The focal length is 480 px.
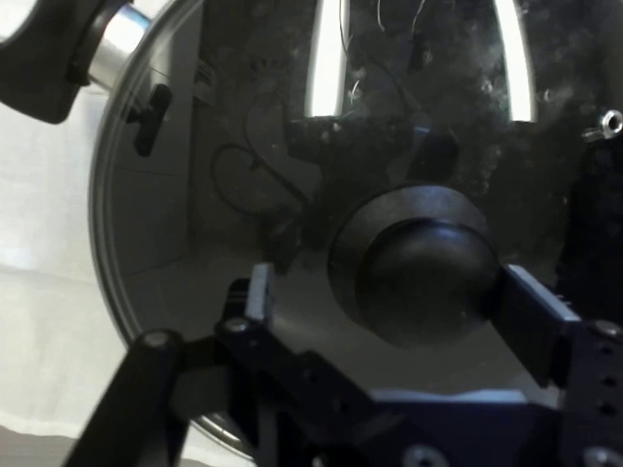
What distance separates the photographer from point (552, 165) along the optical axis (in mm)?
173

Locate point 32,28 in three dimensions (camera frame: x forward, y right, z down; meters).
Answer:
(0.172, -0.103, -0.075)

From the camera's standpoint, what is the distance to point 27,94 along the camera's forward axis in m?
0.18

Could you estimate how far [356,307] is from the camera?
154 millimetres

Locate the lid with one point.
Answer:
[241,213]

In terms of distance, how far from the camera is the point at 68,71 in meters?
0.18

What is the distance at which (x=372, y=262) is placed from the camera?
0.15 m

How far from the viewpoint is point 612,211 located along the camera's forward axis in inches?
7.17

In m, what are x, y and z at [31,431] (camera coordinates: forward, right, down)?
(0.356, -0.214, 0.152)

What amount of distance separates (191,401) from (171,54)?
11.6 centimetres

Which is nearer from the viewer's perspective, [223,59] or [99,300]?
[223,59]

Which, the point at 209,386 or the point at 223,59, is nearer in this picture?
the point at 209,386

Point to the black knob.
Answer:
(428,278)

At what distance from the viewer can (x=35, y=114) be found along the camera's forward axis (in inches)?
7.28

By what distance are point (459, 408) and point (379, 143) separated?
0.10 metres

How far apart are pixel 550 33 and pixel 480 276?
84mm

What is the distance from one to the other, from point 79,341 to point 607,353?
325 mm

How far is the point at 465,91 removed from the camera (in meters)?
0.16

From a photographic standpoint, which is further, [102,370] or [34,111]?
[102,370]
